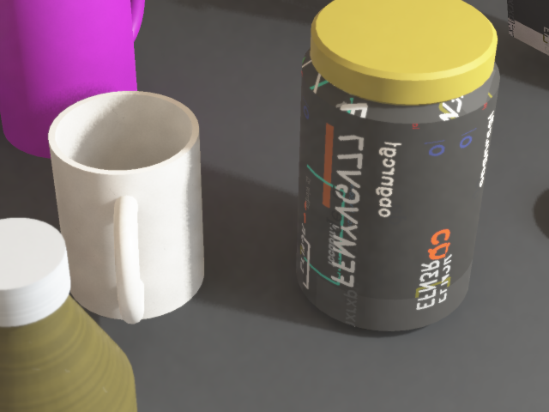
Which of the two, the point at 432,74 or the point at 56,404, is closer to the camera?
the point at 56,404

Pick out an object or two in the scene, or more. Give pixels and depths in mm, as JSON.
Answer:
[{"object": "jar", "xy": [393, 158], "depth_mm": 468}]

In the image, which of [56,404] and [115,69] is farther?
[115,69]

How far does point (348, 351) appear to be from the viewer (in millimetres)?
524

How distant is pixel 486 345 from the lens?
0.53m

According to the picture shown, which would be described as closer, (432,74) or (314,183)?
(432,74)

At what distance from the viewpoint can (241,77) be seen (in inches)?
28.11

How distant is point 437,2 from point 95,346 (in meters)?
0.25

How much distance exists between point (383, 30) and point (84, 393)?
0.22 m

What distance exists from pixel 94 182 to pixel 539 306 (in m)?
0.22

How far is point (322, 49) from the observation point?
466 millimetres

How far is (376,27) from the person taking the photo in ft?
1.57

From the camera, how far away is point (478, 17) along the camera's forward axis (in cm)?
48.6

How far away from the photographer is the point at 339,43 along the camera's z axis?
0.47 metres

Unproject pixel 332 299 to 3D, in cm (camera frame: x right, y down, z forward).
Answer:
(2.7, 4.3, 52.7)

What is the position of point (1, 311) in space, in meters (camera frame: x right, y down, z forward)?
(-0.071, 0.027, 0.299)

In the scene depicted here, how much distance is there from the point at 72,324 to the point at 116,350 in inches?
1.02

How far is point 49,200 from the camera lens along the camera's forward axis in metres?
0.61
